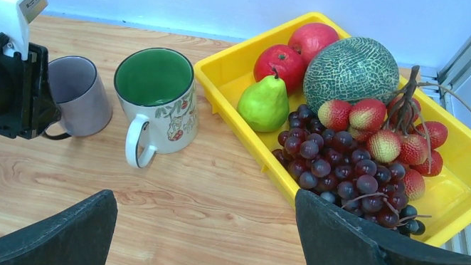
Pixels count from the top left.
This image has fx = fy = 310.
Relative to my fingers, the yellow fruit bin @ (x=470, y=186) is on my right.
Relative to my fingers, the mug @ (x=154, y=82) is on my left.
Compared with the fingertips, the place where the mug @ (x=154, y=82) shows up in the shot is higher.
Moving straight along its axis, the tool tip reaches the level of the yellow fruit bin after 15 cm.
